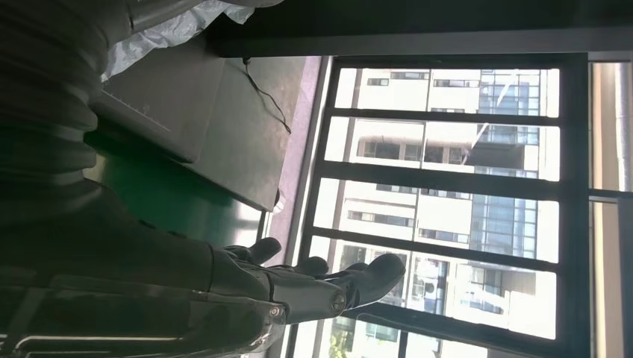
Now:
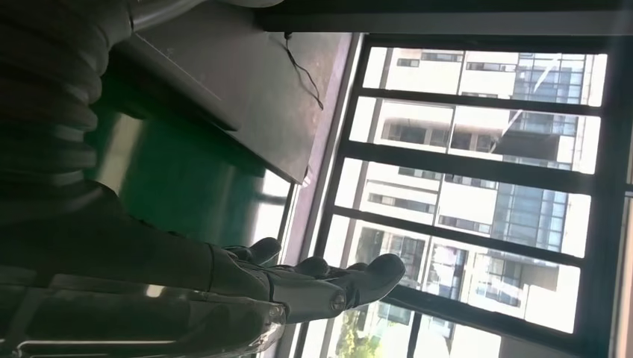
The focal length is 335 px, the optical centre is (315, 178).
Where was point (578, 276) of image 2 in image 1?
[554, 280]
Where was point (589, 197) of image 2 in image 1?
[557, 203]
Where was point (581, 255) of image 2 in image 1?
[555, 260]
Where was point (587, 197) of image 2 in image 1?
[555, 203]
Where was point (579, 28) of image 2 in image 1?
[531, 46]
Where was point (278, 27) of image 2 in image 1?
[235, 53]
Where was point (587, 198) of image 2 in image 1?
[556, 204]
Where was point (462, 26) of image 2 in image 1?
[418, 47]
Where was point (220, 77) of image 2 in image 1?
[171, 107]
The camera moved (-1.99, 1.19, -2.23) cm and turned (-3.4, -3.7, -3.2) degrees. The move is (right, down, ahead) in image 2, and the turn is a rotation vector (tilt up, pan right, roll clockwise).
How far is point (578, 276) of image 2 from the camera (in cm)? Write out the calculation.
Match in image 1: (554, 280)
Lens distortion: small
Without the rotation = (554, 280) rotated by (3.4, 3.7, 3.2) degrees = (578, 277)
Shift in y = 277 - 276 = 1 px, too small to triangulate
Estimated depth: about 241.2 cm
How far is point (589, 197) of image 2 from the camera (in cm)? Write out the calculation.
Match in image 1: (557, 203)
Lens distortion: small
Without the rotation = (557, 203) rotated by (3.4, 3.7, 3.2) degrees = (589, 199)
Shift in y = 199 - 197 = 2 px, too small to triangulate
Estimated depth: about 252.1 cm
